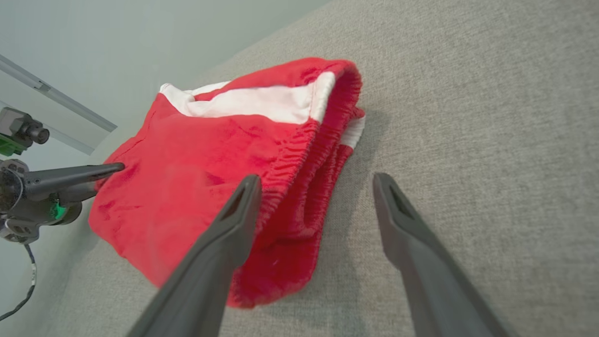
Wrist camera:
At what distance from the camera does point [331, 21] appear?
Depth: 23.7 cm.
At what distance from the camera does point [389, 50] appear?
Depth: 17.0 cm.
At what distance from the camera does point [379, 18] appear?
Depth: 19.7 cm.
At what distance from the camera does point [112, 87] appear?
Depth: 78.0 cm.
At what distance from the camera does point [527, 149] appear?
Depth: 10.1 cm.
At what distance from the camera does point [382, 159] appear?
Depth: 13.4 cm.
